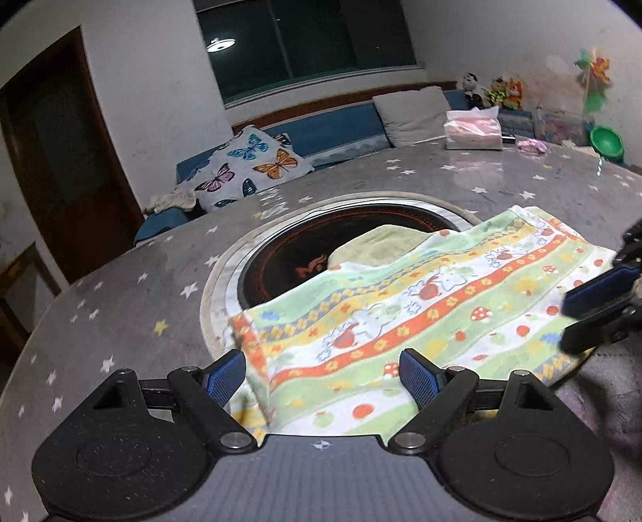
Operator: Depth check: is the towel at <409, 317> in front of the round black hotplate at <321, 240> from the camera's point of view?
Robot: yes
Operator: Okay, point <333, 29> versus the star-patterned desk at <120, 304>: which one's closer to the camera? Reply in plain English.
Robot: That would be the star-patterned desk at <120, 304>.
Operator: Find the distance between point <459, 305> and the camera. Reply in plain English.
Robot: Roughly 17.6 centimetres.
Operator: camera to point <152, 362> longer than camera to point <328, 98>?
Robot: no
